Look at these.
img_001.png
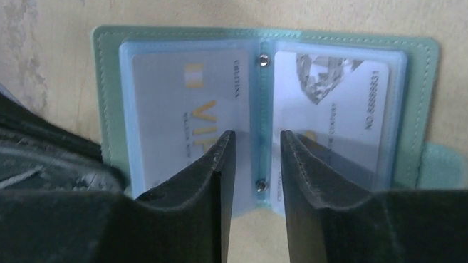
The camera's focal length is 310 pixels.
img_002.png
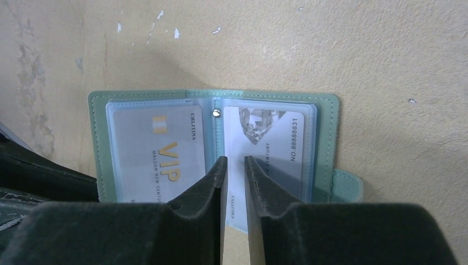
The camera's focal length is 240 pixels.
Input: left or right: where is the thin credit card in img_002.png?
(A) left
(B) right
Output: A
